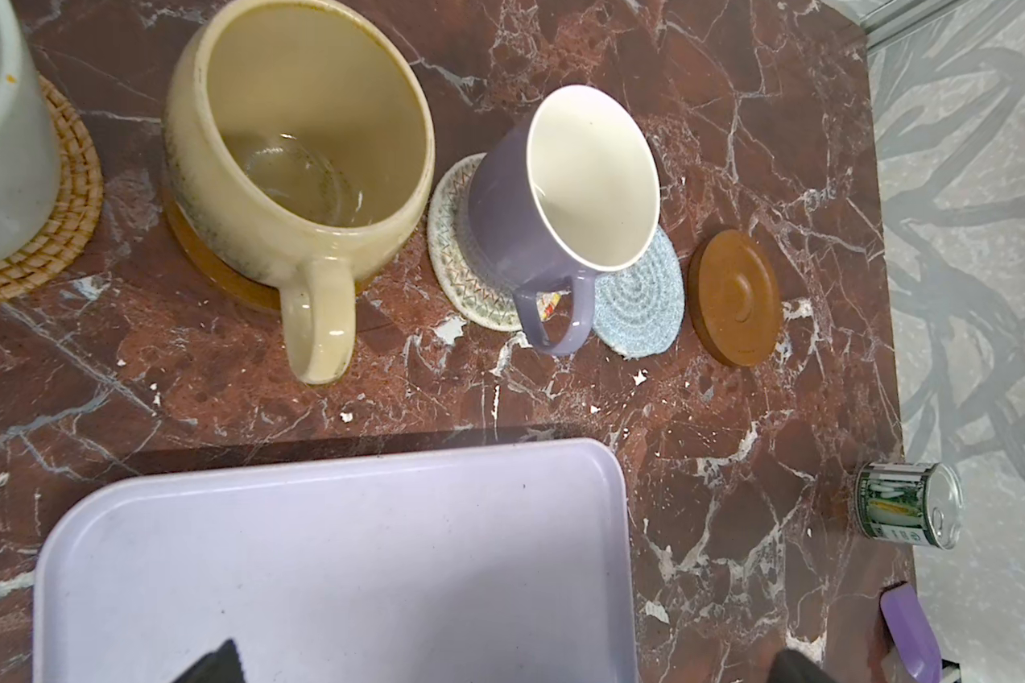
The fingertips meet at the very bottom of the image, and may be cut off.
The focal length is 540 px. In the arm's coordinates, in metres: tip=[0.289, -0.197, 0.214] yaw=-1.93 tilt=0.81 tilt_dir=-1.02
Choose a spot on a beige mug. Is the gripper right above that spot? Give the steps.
Beige mug: pixel (301, 142)
Where the gripper would land: (278, 537)
Error right in the picture ~ -0.002 m
Error up in the picture ~ 0.181 m
Picture right, in the arm's axes = (cos(yaw), sin(yaw)) = (cos(-1.93), sin(-1.93)) = (-0.352, -0.936)
Picture up, in the arm's axes = (-sin(yaw), cos(yaw)) = (0.936, -0.352)
Move = error right * picture right + error up * picture up = -0.002 * (-0.352, -0.936) + 0.181 * (0.936, -0.352) = (0.170, -0.062) m
New position = tip + move = (0.289, -0.197) + (0.170, -0.062) = (0.459, -0.259) m
Distance to move = sqrt(0.170**2 + (-0.062)**2) = 0.181 m
Lined up (within 0.02 m)? 0.181 >= 0.02, so no
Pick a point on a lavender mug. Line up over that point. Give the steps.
Lavender mug: pixel (567, 191)
Where the gripper would land: (278, 537)
Error right in the picture ~ 0.155 m
Error up in the picture ~ 0.190 m
Picture right, in the arm's axes = (cos(yaw), sin(yaw)) = (cos(-1.93), sin(-1.93)) = (-0.352, -0.936)
Picture up, in the arm's axes = (-sin(yaw), cos(yaw)) = (0.936, -0.352)
Move = error right * picture right + error up * picture up = 0.155 * (-0.352, -0.936) + 0.190 * (0.936, -0.352) = (0.123, -0.212) m
New position = tip + move = (0.289, -0.197) + (0.123, -0.212) = (0.412, -0.409) m
Distance to move = sqrt(0.123**2 + (-0.212)**2) = 0.245 m
Lined up to begin with (within 0.02 m)? 0.245 >= 0.02, so no
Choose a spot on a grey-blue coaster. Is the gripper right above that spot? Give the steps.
Grey-blue coaster: pixel (643, 312)
Where the gripper would land: (278, 537)
Error right in the picture ~ 0.246 m
Error up in the picture ~ 0.134 m
Picture right, in the arm's axes = (cos(yaw), sin(yaw)) = (cos(-1.93), sin(-1.93)) = (-0.352, -0.936)
Picture up, in the arm's axes = (-sin(yaw), cos(yaw)) = (0.936, -0.352)
Move = error right * picture right + error up * picture up = 0.246 * (-0.352, -0.936) + 0.134 * (0.936, -0.352) = (0.039, -0.277) m
New position = tip + move = (0.289, -0.197) + (0.039, -0.277) = (0.328, -0.474) m
Distance to move = sqrt(0.039**2 + (-0.277)**2) = 0.280 m
Lined up (within 0.02 m)? 0.280 >= 0.02, so no
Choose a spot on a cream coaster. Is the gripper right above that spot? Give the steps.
Cream coaster: pixel (450, 254)
Where the gripper would land: (278, 537)
Error right in the picture ~ 0.087 m
Error up in the picture ~ 0.146 m
Picture right, in the arm's axes = (cos(yaw), sin(yaw)) = (cos(-1.93), sin(-1.93)) = (-0.352, -0.936)
Picture up, in the arm's axes = (-sin(yaw), cos(yaw)) = (0.936, -0.352)
Move = error right * picture right + error up * picture up = 0.087 * (-0.352, -0.936) + 0.146 * (0.936, -0.352) = (0.106, -0.133) m
New position = tip + move = (0.289, -0.197) + (0.106, -0.133) = (0.395, -0.330) m
Distance to move = sqrt(0.106**2 + (-0.133)**2) = 0.170 m
Lined up (within 0.02 m)? 0.170 >= 0.02, so no
